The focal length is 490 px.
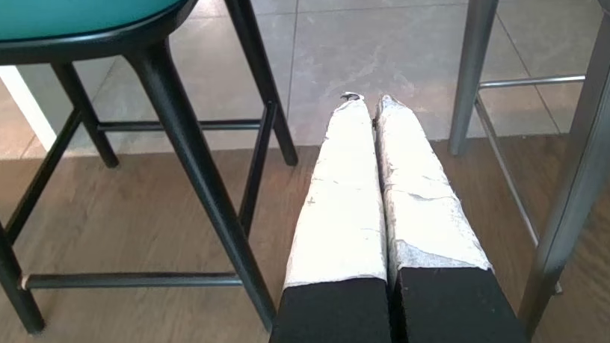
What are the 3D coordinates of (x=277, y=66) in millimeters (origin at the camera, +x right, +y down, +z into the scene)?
(-74, -293, 1339)

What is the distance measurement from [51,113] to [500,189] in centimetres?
99.7

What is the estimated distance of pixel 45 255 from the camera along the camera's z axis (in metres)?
0.967

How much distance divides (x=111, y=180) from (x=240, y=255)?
0.535m

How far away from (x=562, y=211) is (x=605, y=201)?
0.469m

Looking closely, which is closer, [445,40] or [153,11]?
[153,11]

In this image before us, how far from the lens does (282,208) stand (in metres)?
0.993

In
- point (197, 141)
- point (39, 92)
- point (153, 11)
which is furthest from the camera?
point (39, 92)

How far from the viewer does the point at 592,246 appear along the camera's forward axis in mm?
857

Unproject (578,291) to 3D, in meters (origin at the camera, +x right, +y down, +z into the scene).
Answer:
(0.464, 0.203, 0.807)

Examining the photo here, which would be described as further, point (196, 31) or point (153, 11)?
point (196, 31)

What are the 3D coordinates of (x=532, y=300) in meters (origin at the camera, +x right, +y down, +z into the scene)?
(0.326, 0.185, 0.685)

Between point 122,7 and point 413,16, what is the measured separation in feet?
3.960

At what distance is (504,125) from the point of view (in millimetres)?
1084

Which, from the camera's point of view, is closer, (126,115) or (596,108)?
(596,108)

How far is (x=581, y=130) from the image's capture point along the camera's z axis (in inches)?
18.50

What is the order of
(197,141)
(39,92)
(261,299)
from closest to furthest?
(197,141), (261,299), (39,92)

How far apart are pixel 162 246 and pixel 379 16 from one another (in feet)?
3.135

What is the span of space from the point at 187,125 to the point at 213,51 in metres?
0.937

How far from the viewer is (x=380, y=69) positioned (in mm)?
1280

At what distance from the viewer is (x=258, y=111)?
3.962 feet

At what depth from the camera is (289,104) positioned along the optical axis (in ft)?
3.986

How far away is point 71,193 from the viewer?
1074 mm
